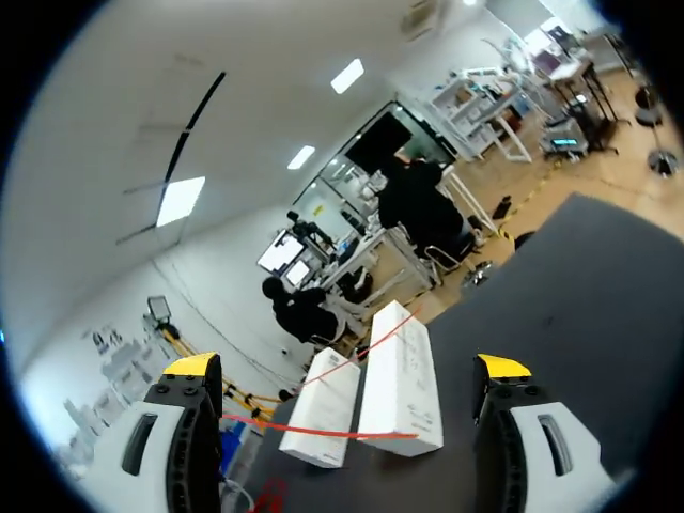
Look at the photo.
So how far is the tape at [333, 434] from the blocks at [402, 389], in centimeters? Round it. Close to 13 cm.
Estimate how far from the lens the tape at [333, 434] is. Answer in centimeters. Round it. Roughly 16 cm from the viewpoint.
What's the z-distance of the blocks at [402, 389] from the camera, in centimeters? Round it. 26 cm, roughly.
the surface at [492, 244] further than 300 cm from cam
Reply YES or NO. NO
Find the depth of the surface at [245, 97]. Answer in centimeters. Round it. Around 167 cm.
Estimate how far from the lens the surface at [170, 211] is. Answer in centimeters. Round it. Maybe 195 cm.
